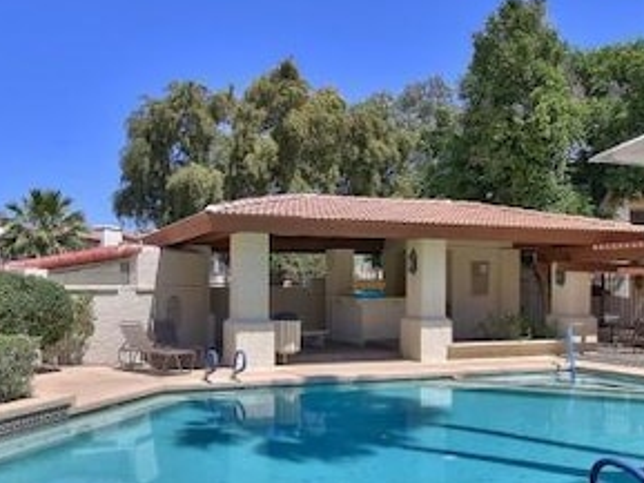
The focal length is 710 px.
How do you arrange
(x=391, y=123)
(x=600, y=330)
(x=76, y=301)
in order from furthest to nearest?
(x=391, y=123), (x=600, y=330), (x=76, y=301)

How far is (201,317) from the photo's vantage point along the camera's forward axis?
22.3m

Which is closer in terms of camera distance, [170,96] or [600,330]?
[600,330]

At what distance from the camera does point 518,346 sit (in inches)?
817

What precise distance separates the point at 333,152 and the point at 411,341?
15.8m

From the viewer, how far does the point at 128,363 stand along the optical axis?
1802 cm

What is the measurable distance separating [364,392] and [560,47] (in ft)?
65.0

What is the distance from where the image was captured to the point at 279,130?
1311 inches

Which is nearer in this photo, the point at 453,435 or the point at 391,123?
the point at 453,435

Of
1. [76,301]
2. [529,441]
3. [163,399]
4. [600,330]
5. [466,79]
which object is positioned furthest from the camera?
[466,79]

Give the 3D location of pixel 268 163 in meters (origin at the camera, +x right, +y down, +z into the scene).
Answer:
(-2.53, -3.51, 32.75)

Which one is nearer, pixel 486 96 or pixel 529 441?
pixel 529 441

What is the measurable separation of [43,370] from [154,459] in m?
7.68

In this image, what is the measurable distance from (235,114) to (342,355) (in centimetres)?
1722

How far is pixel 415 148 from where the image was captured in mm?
39373

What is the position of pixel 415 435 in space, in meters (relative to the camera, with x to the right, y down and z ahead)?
(1.53, 3.24, 11.91)

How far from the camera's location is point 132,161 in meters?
34.9

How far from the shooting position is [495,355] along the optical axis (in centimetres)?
2042

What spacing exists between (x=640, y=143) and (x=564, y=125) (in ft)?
85.3

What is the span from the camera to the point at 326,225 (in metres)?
17.6

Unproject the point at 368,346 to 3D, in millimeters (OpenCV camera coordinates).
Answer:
(1454, 3414, 23214)

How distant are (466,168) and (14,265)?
19.6 m

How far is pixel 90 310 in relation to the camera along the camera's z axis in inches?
710
